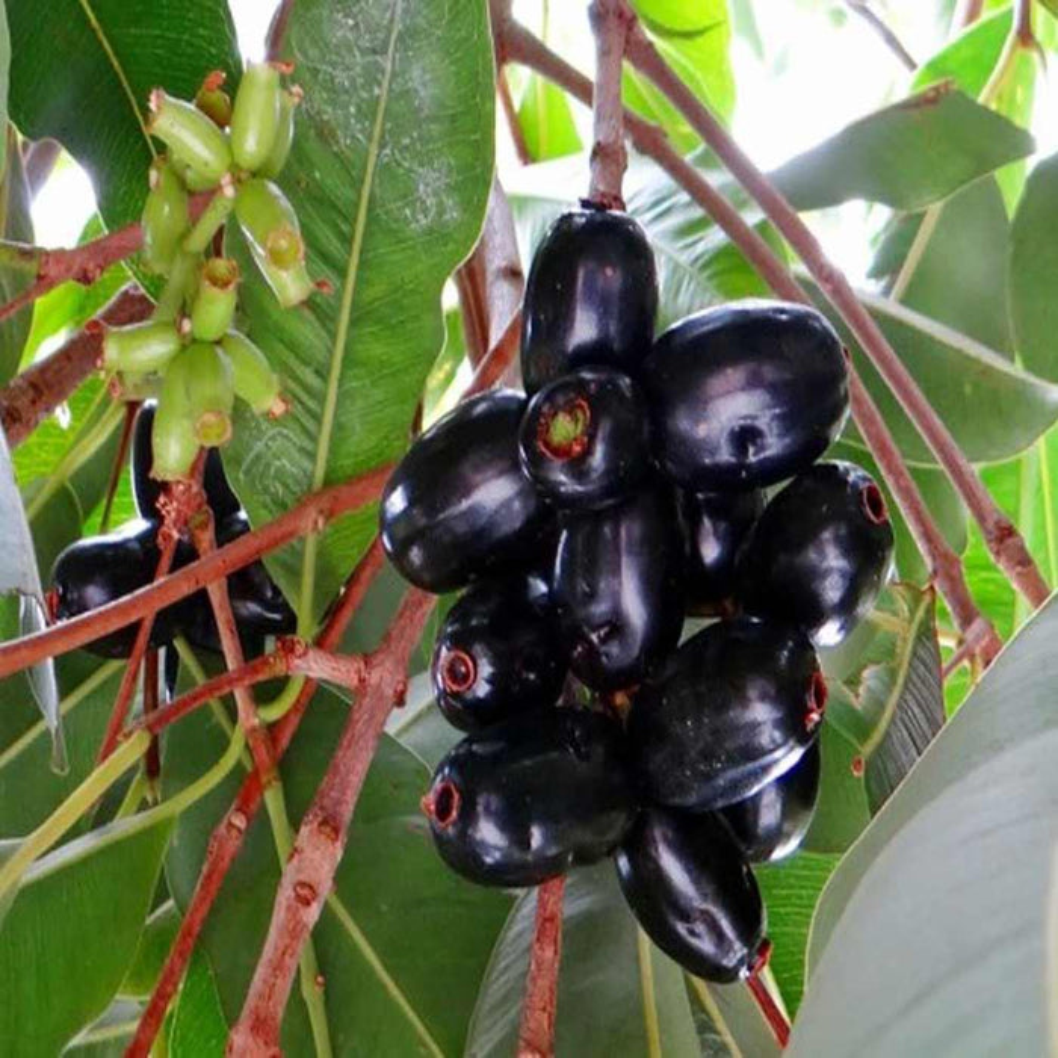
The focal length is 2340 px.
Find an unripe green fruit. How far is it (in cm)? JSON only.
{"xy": [163, 218], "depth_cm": 31.3}
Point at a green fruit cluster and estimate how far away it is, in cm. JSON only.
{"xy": [206, 277], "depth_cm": 30.8}
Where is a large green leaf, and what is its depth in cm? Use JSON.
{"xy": [372, 910], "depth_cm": 33.5}
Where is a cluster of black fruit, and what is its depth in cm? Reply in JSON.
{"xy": [623, 588], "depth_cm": 27.7}
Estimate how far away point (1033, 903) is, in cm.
20.9
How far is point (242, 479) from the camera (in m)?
0.331
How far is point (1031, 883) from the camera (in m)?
0.210
